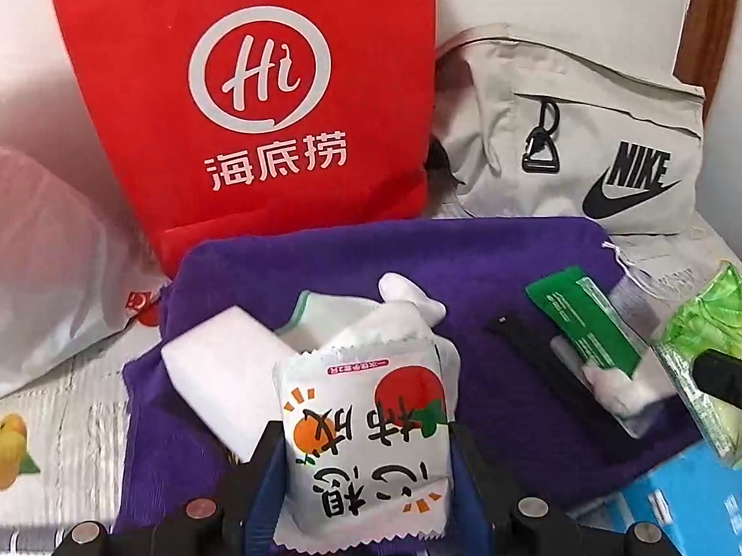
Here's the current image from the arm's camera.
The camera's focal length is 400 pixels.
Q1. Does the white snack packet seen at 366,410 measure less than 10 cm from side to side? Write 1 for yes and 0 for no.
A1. 1

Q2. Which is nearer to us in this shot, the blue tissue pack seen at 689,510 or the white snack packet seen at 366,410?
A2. the white snack packet

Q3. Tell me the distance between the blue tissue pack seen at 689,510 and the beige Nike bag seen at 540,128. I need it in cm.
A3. 28.4 cm

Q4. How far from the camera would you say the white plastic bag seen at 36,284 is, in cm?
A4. 19.2 cm

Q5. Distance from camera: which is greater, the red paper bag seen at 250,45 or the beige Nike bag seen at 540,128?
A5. the beige Nike bag

